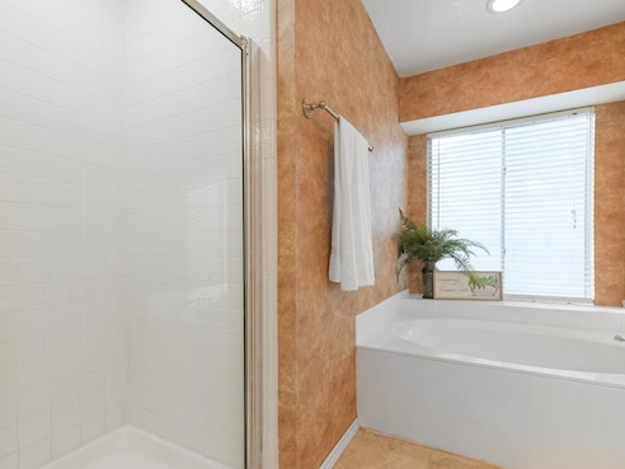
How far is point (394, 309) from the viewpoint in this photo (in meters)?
2.56

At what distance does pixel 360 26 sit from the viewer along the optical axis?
6.43 ft

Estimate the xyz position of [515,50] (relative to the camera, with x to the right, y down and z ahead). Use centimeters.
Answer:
(145, -131, 238)

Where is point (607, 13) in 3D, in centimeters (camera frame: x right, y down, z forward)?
(180, -134, 202)

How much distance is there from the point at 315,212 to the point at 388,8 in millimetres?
1440

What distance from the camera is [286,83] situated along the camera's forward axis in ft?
4.36

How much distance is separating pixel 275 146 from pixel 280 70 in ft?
1.01

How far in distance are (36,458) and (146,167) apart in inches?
53.0

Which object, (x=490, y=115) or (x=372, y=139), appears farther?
(x=490, y=115)

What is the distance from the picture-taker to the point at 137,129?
170 cm

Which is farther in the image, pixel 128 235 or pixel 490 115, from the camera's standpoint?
pixel 490 115

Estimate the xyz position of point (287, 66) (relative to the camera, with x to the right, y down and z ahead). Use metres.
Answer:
(-0.10, -0.66, 1.33)

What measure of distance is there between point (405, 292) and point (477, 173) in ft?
3.92

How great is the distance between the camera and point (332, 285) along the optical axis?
160 centimetres

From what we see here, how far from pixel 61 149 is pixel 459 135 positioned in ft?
9.32

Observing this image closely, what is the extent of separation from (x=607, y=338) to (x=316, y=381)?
197 cm

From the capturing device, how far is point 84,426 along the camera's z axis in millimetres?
1562

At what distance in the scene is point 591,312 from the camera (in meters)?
2.22

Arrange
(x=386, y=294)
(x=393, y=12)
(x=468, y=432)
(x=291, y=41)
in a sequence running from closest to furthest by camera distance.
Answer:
(x=291, y=41), (x=468, y=432), (x=393, y=12), (x=386, y=294)

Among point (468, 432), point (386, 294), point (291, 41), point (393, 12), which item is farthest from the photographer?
point (386, 294)

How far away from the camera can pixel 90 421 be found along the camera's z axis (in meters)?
1.58

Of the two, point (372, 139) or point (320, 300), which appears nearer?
point (320, 300)

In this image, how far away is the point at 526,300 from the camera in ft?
8.58
